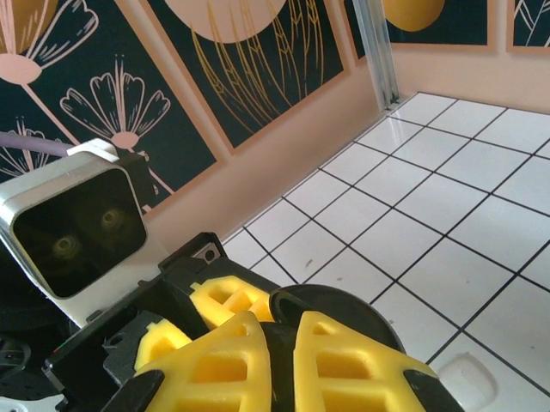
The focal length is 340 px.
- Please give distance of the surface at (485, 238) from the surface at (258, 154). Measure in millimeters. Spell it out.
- four hundred forty-six millimetres
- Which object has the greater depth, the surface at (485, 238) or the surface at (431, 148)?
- the surface at (431, 148)
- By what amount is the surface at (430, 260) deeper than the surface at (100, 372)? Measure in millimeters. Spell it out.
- three hundred twenty-four millimetres
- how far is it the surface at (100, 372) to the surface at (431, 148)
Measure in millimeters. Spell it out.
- six hundred twenty-eight millimetres
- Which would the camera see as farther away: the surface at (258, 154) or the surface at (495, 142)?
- the surface at (258, 154)
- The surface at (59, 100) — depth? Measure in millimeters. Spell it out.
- five hundred thirteen millimetres
